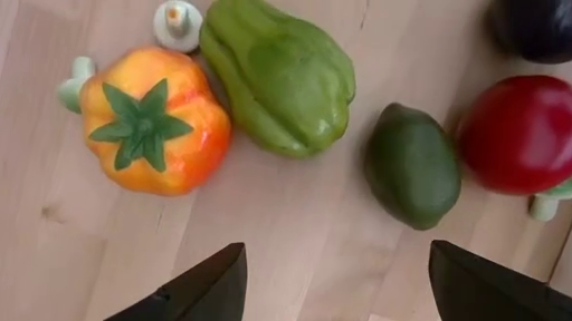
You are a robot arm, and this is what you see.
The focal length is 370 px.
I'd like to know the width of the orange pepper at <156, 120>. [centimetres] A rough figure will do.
Around 7 cm
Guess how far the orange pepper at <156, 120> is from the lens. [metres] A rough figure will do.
Around 0.18 m
